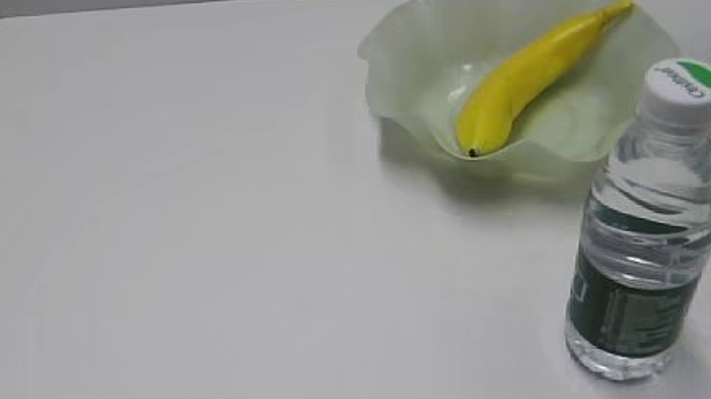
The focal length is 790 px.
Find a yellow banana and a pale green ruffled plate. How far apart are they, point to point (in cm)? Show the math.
Yellow banana: pixel (538, 70), depth ≈ 55.0 cm
Pale green ruffled plate: pixel (401, 83), depth ≈ 57.1 cm
Difference in the image plane ≈ 9.5 cm
Depth difference = 57.1 - 55.0 = 2.1 cm
Straight-line distance = √(difference in the image plane² + depth difference²) = √(9.5² + 2.1²) = 9.7 cm
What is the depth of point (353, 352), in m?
0.435
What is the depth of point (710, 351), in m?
0.432
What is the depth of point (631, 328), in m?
0.382
